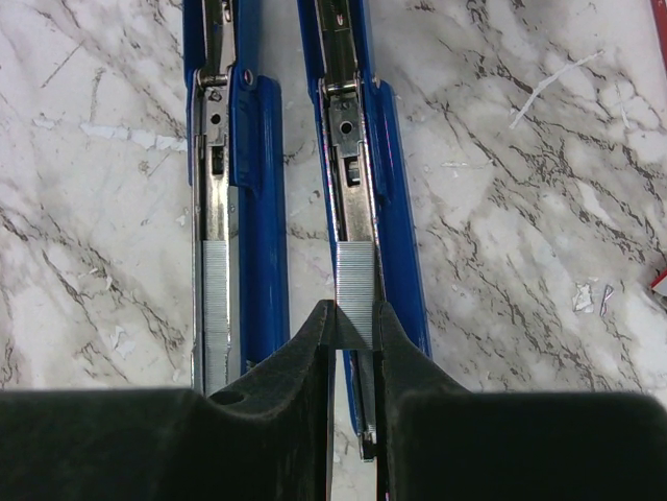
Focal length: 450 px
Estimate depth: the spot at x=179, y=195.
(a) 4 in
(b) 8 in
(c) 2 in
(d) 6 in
(b)
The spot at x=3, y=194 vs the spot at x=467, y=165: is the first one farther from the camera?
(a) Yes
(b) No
(a)
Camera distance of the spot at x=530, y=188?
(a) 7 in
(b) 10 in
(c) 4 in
(a)
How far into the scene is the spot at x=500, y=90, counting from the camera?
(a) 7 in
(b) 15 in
(a)
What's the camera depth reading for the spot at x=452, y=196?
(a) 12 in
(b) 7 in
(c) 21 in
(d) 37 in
(b)
